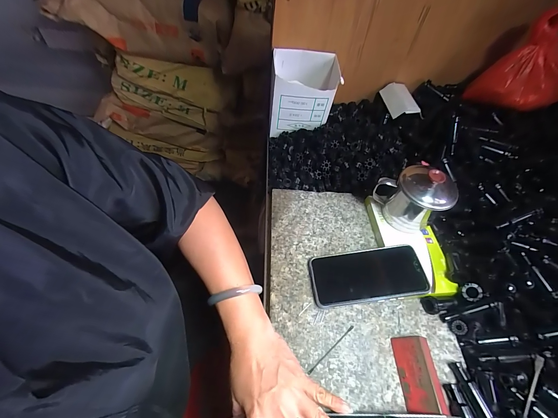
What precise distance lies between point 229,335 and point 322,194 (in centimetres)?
28.7

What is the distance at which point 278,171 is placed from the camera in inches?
19.35

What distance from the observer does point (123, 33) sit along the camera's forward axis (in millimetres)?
833

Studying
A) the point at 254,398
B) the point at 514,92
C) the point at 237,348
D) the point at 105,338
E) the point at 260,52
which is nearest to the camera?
the point at 105,338

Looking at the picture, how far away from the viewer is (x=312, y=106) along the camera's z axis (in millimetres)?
493

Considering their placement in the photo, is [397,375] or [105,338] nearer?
[105,338]

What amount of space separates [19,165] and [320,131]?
44.3cm

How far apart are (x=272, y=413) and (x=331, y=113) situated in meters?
0.514

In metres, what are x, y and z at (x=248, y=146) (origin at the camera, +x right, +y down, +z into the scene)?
(-0.149, -0.309, 1.258)

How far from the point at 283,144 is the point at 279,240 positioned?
218 millimetres

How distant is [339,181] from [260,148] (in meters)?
0.830

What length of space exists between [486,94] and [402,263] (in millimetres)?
361

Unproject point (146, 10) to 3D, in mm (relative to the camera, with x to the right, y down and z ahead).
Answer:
(-404, -608, 780)

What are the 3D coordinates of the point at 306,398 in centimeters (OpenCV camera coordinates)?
(3.0, 20.7, 27.8)

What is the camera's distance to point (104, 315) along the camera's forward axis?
0.225 m

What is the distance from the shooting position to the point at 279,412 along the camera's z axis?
0.260 meters

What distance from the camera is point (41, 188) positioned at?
0.607 ft

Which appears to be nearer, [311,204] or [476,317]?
[476,317]

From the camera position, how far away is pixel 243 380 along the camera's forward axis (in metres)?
0.278

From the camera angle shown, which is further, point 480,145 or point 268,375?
point 480,145

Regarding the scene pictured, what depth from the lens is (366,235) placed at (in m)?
0.436

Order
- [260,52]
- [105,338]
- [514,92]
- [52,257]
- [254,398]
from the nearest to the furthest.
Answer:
[52,257] < [105,338] < [254,398] < [514,92] < [260,52]

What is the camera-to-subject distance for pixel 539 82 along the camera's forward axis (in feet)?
1.352
